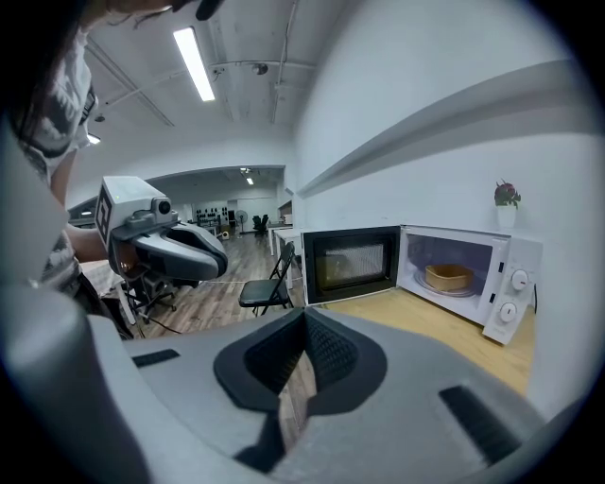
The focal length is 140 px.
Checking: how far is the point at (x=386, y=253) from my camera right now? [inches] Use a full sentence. In this image, the depth of the point at (x=386, y=253) is roughly 18.6 in.
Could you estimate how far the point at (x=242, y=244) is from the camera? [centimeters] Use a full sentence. The depth of the point at (x=242, y=244) is 469.0 cm.
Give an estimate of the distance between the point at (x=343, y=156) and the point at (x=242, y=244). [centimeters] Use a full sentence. Measured in 3D, the distance from the point at (x=343, y=156) to the point at (x=242, y=244) is 445.1 cm.
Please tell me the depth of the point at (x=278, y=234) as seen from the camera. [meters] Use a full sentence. The point at (x=278, y=234) has a depth from the camera of 2.208 m.
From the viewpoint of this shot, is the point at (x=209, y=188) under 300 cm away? No
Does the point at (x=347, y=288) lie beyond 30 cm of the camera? Yes
